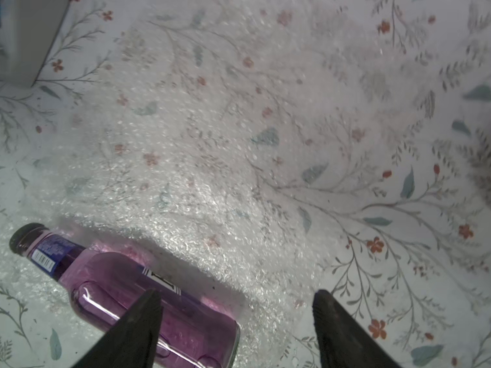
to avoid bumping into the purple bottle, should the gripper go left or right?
Right.
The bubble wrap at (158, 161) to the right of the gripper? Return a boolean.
False
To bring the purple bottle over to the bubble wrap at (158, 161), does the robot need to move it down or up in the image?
Up.
